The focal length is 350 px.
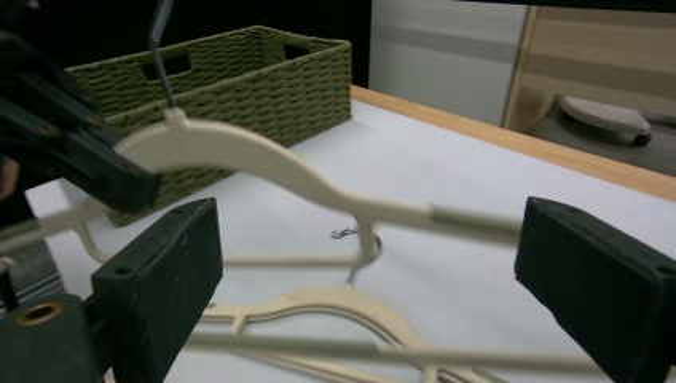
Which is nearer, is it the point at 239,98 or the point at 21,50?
the point at 21,50

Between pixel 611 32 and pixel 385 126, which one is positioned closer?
pixel 385 126

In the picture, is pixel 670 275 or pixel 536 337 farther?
pixel 536 337

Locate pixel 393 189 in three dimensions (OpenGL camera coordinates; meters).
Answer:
(0.066, 0.002, -0.413)

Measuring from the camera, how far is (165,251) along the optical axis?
6.7 cm

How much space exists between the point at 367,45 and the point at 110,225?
4.571ft

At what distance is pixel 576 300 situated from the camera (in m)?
0.077

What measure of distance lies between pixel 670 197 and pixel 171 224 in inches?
20.57

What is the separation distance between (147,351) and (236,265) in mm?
279

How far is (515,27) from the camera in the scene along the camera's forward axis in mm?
1284

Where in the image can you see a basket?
(263, 67)

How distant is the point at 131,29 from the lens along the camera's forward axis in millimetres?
941

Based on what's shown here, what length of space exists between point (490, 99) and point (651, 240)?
1.285m

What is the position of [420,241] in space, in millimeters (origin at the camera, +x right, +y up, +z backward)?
(81, -50, -341)

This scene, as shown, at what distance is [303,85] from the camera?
483 mm

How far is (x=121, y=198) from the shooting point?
0.523 ft

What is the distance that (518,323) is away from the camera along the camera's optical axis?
26.4 cm

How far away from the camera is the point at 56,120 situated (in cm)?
17.7
